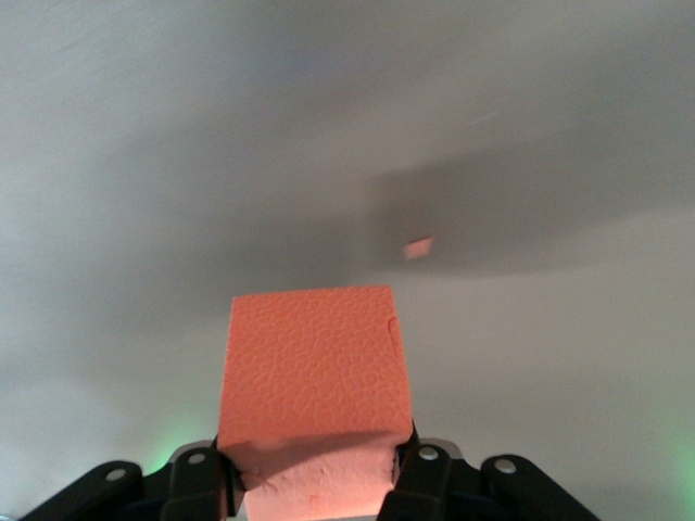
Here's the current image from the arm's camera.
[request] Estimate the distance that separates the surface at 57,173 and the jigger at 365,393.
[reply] I'd need a view that shows the jigger, and this one doesn't.
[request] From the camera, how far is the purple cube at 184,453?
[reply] There isn't a purple cube in this view.
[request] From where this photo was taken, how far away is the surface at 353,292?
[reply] 14.3 cm
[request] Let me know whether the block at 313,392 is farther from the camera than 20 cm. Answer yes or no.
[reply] no
